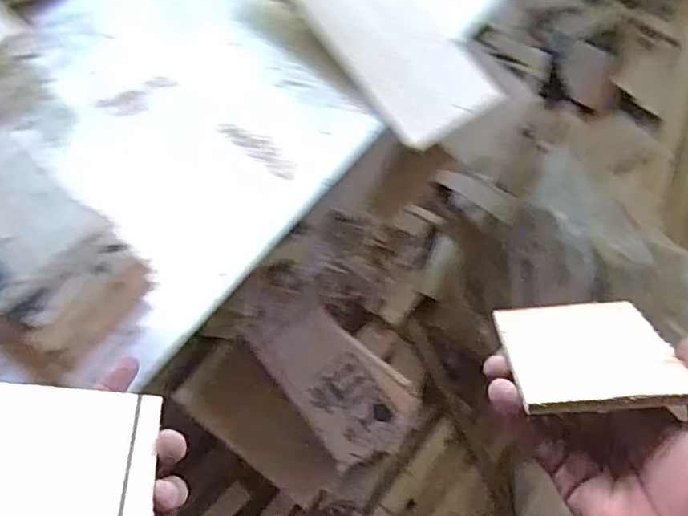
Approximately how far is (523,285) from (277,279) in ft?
1.68

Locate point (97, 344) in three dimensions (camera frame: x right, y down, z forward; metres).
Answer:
(-0.198, 0.071, 0.493)

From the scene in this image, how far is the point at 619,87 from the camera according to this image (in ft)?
4.44

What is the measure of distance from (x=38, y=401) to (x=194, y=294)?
0.681 ft

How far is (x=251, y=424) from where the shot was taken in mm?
953

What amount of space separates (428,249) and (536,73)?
0.46m

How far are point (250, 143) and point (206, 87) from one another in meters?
0.09

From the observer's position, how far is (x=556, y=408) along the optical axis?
0.31m

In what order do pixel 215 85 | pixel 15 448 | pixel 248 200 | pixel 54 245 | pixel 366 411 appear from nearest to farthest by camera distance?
1. pixel 15 448
2. pixel 54 245
3. pixel 248 200
4. pixel 215 85
5. pixel 366 411

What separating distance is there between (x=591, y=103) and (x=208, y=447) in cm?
110.9

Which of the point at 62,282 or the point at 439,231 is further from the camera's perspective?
the point at 439,231

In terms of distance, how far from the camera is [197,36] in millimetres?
676

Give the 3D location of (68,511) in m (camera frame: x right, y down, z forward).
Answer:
(-0.132, 0.122, 0.289)

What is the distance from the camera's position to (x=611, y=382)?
0.32 m

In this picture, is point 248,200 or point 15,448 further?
point 248,200

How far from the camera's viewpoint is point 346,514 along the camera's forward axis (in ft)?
3.92

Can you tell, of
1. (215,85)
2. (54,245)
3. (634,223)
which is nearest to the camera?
(54,245)

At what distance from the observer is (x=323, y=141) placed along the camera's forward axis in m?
0.61

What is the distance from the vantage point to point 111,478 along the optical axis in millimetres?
310

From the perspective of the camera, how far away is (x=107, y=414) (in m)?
0.34

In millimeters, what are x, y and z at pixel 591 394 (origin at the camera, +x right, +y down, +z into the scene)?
(130, 72, 308)

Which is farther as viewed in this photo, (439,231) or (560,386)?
(439,231)

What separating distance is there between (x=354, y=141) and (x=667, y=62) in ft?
3.55
